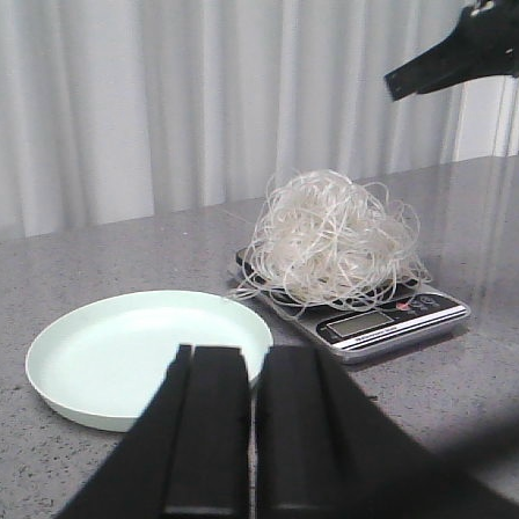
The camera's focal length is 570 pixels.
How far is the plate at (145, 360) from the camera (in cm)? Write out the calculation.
Real size ≈ 18.1 cm
Opposite edges: (38, 392), (257, 314)
Size in the image = sqrt((257 - 38)^2 + (392 - 314)^2) = 232 px
Distance = focal length * real size / size in the image = 570 * 18.1 / 232 = 44.5 cm
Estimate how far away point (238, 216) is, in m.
0.816
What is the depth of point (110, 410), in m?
0.387
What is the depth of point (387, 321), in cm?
47.3
